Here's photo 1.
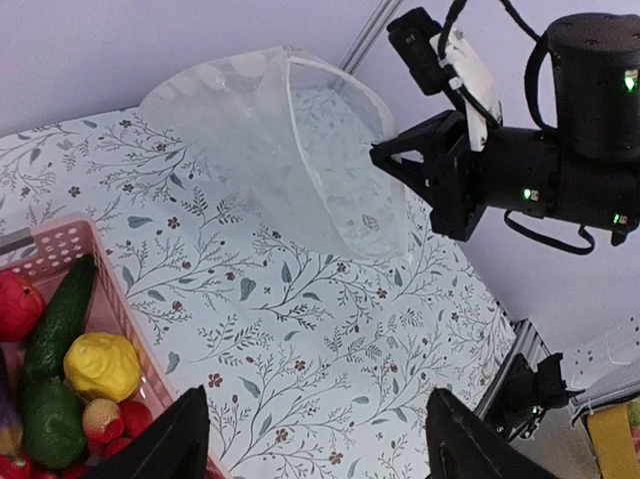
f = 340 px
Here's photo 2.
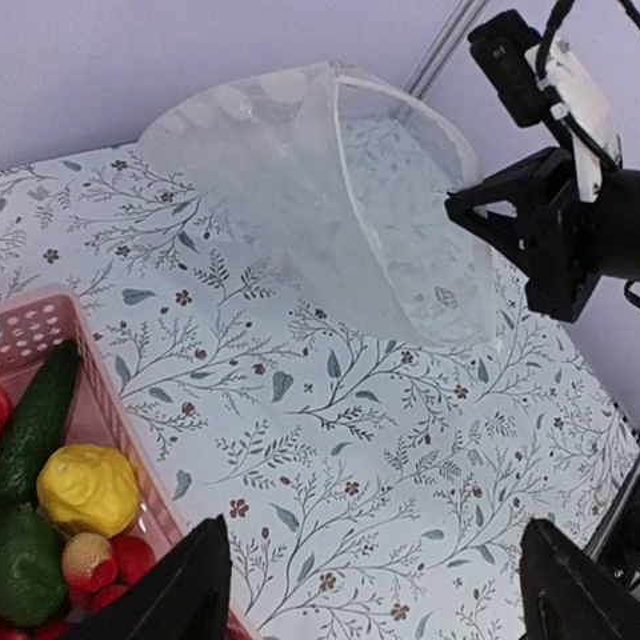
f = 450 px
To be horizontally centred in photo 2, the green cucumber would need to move right.
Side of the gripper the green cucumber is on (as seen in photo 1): left
